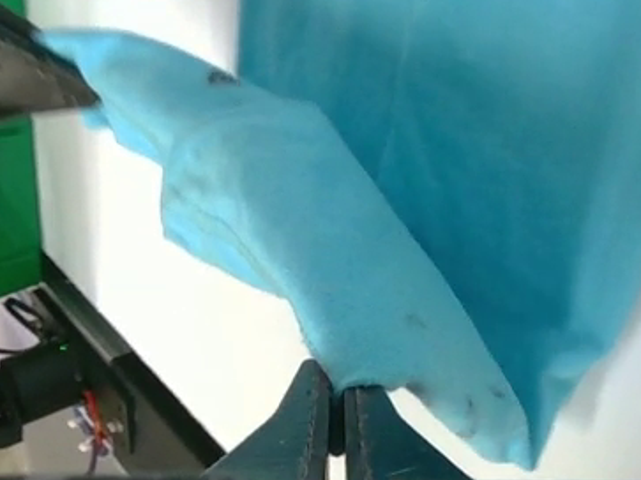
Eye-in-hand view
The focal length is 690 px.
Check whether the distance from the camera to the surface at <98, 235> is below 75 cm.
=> yes
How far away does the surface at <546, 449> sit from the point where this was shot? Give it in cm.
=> Close to 25.1 cm.
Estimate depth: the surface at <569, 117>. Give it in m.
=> Around 0.203 m.
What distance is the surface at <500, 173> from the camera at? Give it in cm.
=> Maybe 22.8 cm.
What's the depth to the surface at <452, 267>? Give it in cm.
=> Its depth is about 25.2 cm.
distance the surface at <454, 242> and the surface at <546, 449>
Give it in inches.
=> They're about 3.4 in apart.
